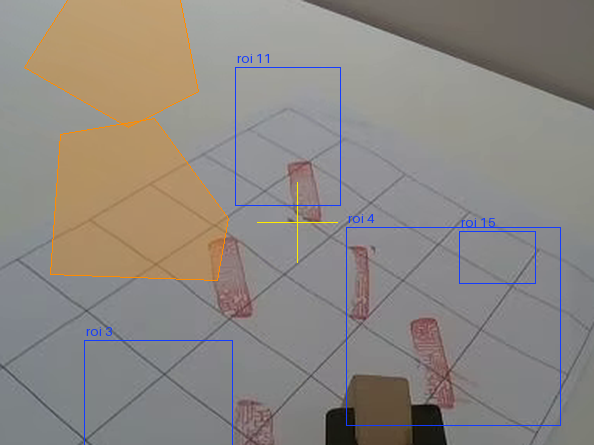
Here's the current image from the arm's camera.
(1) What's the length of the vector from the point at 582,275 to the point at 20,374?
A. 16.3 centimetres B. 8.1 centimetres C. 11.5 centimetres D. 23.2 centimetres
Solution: D
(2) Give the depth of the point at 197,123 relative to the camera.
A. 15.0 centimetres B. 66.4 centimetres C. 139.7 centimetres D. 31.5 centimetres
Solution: D
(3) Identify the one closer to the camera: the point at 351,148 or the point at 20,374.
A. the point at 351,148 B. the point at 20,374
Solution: B
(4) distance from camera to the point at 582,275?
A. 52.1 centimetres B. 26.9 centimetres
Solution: B
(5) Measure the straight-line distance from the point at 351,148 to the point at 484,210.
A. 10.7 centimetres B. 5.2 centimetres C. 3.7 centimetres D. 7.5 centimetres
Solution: D
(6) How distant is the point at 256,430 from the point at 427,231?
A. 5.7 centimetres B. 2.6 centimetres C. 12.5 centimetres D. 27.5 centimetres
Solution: C
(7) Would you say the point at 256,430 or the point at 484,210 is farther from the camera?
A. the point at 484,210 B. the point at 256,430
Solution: A
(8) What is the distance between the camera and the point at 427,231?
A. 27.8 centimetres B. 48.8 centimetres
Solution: A
